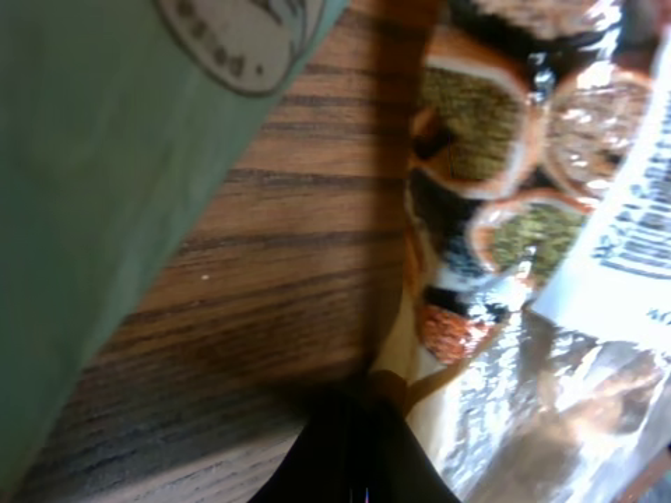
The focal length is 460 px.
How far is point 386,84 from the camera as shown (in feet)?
0.220

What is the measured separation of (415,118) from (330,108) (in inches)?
0.61

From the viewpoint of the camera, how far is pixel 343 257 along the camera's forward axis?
78 millimetres

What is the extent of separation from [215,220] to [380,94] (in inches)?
1.19

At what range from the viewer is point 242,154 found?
6.1 cm

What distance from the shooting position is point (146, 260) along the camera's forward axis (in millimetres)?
60

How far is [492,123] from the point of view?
7.0cm

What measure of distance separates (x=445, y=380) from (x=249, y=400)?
3.9cm

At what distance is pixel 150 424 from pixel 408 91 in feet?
0.215

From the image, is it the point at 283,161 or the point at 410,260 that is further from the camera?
the point at 410,260

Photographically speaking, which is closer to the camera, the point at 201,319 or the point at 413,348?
the point at 201,319

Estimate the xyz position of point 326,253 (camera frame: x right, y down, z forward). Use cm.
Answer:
(-0.1, 0.0, 7.5)

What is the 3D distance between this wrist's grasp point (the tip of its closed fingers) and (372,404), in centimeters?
1.0

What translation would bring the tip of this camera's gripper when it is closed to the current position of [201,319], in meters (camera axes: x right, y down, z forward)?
(-0.024, -0.024, -0.027)

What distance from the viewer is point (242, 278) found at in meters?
0.069

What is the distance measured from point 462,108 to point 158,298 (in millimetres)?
53

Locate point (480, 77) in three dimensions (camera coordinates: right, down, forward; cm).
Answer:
(2.2, -2.6, 6.8)

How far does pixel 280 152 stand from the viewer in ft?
0.208

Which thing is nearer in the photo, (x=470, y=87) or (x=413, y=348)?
(x=470, y=87)

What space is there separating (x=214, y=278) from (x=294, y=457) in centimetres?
2.8

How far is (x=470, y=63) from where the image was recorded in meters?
0.067

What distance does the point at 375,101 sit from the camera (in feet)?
0.221

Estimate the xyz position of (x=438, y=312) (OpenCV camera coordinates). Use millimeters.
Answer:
(20, 12, 85)
